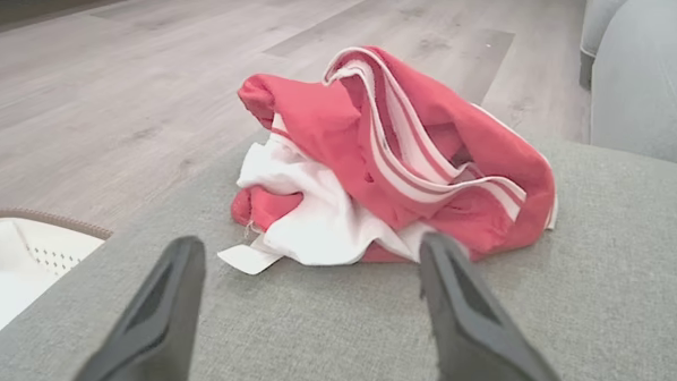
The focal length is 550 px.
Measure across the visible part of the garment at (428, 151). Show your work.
Physical size ≈ 16.4 cm
Opposite edges: (244, 162), (531, 146)
Size in the image = √((531 − 244)² + (162 − 146)²) = 287 px
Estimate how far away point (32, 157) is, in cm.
113.2
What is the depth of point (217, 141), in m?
1.255
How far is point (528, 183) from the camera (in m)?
0.310
